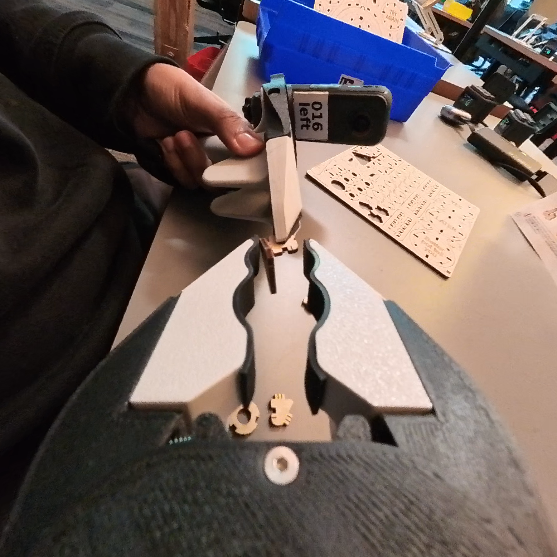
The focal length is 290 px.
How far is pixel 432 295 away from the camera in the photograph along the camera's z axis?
0.264 m

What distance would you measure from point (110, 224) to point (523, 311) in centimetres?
38.4

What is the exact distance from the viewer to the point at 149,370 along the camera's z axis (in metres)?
0.072

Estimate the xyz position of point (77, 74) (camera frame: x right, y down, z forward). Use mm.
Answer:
(-152, -155, 214)

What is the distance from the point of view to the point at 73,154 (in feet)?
0.652

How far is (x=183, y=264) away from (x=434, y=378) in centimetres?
17.7

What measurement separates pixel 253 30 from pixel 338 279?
71.5 centimetres

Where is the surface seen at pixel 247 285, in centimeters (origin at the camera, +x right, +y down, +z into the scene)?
(-1.1, 0.2, 10.2)

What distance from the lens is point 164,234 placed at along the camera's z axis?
217 mm

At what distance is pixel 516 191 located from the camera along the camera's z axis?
18.71 inches

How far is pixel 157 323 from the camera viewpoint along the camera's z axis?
0.085 meters

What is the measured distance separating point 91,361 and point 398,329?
6.54 inches

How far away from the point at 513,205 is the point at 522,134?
0.957ft

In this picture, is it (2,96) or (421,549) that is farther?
(2,96)

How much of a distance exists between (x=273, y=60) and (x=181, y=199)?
0.322m

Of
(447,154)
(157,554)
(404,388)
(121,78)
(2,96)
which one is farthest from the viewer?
(447,154)

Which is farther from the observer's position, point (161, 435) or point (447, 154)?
point (447, 154)

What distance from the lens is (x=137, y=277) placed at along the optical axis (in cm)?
20.3

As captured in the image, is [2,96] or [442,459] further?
[2,96]

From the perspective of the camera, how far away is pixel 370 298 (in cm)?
9.5

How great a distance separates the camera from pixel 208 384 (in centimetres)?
6.8

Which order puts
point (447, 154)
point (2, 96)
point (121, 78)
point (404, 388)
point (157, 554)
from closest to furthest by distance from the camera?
1. point (157, 554)
2. point (404, 388)
3. point (2, 96)
4. point (121, 78)
5. point (447, 154)

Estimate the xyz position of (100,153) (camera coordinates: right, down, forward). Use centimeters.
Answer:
(-13.3, -9.4, 21.4)
